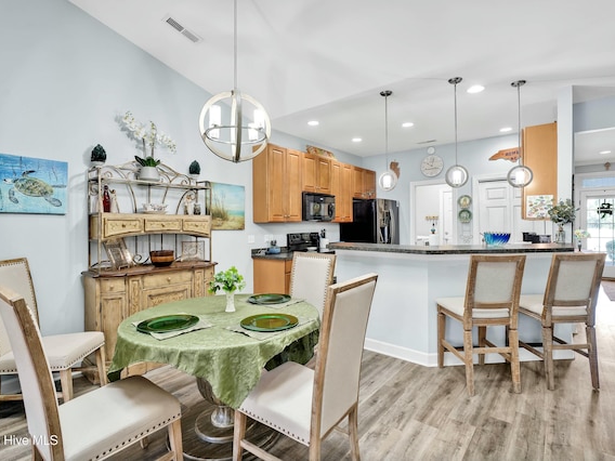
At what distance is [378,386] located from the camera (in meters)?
2.52

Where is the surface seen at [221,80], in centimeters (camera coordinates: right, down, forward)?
(-97, -169, 367)

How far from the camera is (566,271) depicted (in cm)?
240

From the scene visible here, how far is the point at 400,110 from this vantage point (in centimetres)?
415

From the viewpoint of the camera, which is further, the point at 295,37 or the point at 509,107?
the point at 509,107

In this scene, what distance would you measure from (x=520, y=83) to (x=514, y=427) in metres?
3.23

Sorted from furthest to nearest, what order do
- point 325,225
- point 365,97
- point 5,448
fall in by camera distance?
point 325,225 → point 365,97 → point 5,448

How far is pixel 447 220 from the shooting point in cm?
702

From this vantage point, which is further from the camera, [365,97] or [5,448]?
[365,97]

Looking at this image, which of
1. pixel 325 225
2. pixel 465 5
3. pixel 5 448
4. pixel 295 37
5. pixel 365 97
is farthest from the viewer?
pixel 325 225

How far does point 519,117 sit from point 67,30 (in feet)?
16.5

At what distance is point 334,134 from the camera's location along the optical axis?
16.9ft

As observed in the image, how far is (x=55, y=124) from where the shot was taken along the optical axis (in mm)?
2640

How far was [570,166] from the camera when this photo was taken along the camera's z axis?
3.55 metres

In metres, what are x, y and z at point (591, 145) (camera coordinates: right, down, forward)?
(4.78, -1.43, 5.46)

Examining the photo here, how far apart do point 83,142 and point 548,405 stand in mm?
4127

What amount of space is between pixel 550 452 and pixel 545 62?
3.16 metres

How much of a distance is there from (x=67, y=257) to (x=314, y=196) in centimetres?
324

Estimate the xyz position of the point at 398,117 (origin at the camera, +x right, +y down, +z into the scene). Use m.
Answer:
(1.24, -1.53, 4.39)

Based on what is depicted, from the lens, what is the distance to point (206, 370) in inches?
56.3

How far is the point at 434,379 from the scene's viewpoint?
2.63 m

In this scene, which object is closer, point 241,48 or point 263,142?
point 263,142

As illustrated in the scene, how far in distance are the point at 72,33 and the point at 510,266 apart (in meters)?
3.99
